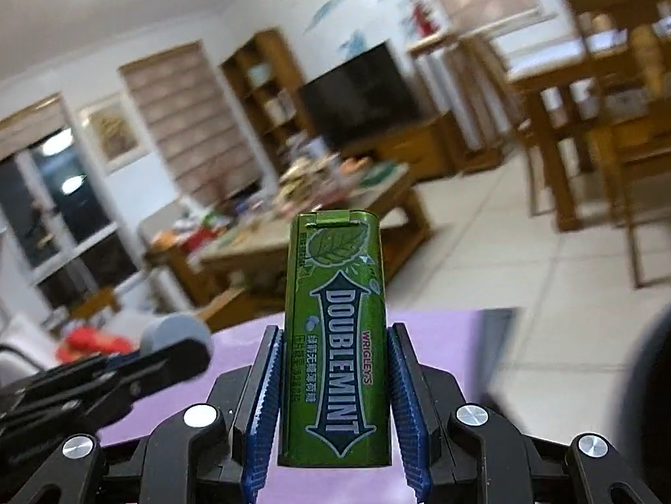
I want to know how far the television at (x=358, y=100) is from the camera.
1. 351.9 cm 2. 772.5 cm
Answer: 1. 351.9 cm
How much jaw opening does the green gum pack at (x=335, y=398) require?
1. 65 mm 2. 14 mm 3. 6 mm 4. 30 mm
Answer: 4. 30 mm
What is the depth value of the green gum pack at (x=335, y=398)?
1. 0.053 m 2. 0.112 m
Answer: 2. 0.112 m
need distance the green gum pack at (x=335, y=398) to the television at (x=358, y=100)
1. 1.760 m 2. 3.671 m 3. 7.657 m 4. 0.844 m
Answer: 2. 3.671 m
